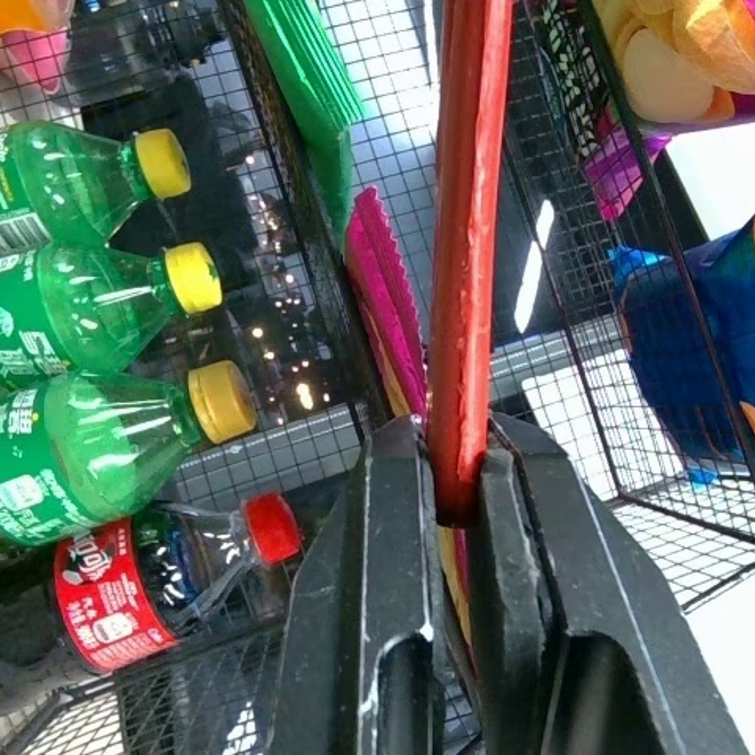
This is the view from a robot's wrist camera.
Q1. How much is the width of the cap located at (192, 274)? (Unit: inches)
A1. 0.8 in

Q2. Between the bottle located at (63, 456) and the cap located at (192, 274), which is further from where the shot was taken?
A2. the cap

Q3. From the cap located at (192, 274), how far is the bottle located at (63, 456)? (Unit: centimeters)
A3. 9.2 cm

